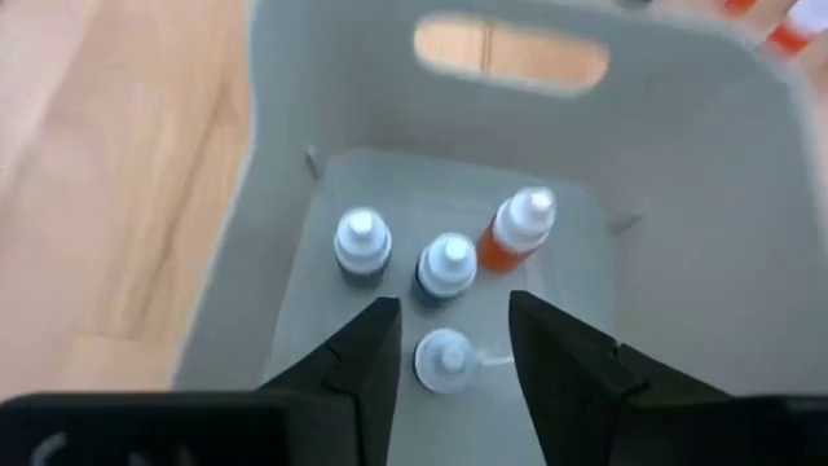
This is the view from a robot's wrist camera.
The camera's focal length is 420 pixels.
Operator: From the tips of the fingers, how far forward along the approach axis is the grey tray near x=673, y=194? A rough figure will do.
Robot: Roughly 3 cm.
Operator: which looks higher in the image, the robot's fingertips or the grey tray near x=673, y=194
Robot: The grey tray near x=673, y=194 is higher in the image.
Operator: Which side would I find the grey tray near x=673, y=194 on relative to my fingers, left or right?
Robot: Pretty sure it's right.
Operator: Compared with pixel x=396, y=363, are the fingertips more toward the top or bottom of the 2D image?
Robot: The fingertips are nearer the top of the 2D image than pixel x=396, y=363.
